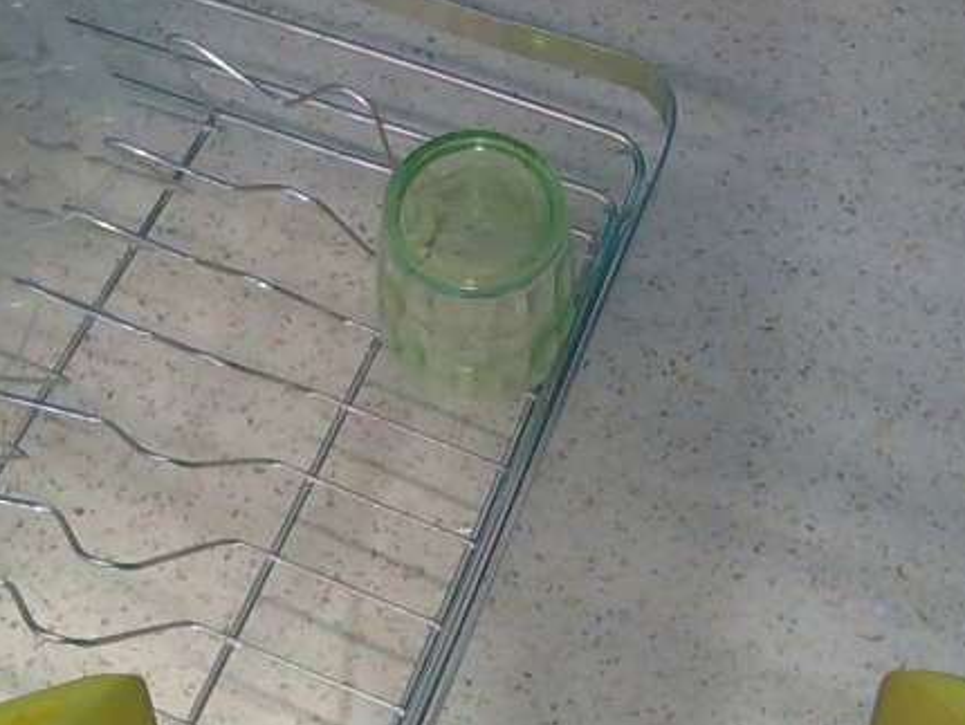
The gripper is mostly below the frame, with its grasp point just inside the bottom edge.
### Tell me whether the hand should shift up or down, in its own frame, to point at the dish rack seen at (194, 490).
down

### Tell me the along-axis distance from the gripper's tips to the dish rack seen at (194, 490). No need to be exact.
about 22 cm

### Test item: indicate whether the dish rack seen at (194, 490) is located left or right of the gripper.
left

